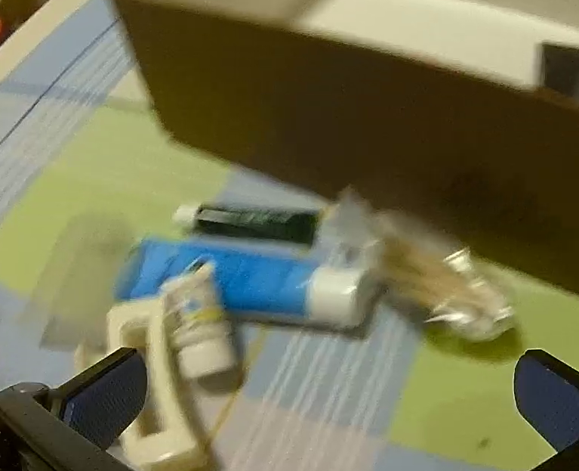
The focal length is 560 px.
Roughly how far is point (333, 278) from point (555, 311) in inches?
4.53

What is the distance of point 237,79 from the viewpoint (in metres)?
0.289

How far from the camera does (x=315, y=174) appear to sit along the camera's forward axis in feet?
1.042

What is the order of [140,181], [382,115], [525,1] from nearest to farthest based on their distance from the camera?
[382,115], [140,181], [525,1]

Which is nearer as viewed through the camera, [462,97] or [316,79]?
[462,97]

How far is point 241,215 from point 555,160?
176 mm

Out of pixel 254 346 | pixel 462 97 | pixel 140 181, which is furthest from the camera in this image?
pixel 140 181

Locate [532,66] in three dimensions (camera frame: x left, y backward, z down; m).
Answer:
(-0.176, -0.372, -0.123)

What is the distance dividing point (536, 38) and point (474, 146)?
22.9 centimetres

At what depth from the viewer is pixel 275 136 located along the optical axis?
0.311m

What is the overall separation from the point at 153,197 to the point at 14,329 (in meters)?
0.122

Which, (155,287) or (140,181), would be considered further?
(140,181)

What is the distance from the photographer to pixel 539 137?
8.03 inches

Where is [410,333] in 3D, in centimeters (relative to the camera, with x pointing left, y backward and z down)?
(-5.9, -27.0, 4.8)

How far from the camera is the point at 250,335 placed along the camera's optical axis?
0.930 ft

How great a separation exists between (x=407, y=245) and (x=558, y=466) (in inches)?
7.20

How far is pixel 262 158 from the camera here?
33.6 cm

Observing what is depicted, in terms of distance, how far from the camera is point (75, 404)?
0.320ft

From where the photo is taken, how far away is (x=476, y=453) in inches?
8.91

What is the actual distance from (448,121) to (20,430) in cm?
20.1

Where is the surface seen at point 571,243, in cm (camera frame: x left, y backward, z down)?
(-13.0, -23.8, 0.4)

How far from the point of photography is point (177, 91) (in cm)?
33.3

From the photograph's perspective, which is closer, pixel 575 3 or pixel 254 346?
pixel 254 346
